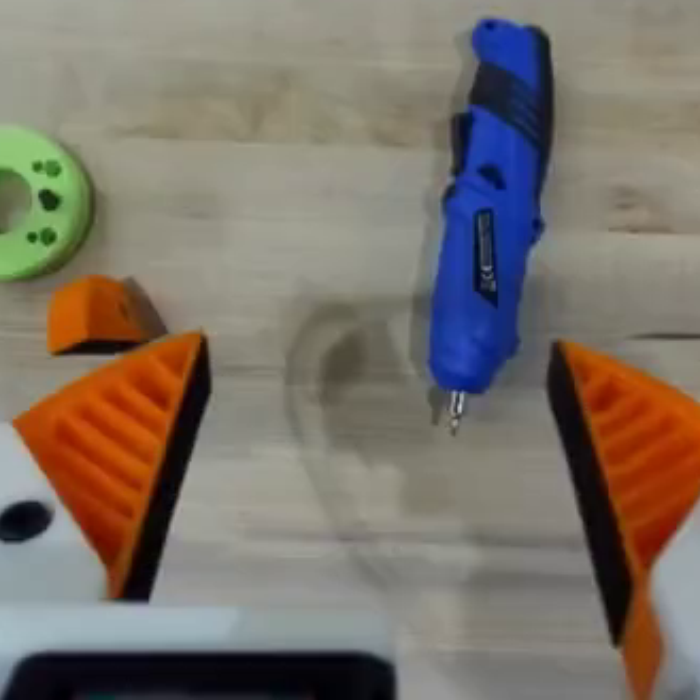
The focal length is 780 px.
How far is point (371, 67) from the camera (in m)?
0.456
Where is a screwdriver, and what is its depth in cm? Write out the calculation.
Position in the image: (503, 126)
Endpoints: (473, 394), (514, 24)
Span in pixels = √((514 − 473)² + (394 − 24)²) = 372 px
True span ≈ 19.9 cm
Distance = focal length × true span ÷ span in pixels = 780 × 19.9 ÷ 372 = 41.7 cm
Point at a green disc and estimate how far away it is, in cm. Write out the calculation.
Position in the image: (1, 150)
Endpoints: (8, 126), (8, 279)
Span in pixels = 279 − 126 = 153 px
True span ≈ 8.7 cm
Distance = focal length × true span ÷ span in pixels = 780 × 8.7 ÷ 153 = 44.4 cm
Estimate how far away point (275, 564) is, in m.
0.440
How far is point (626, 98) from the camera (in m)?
0.450
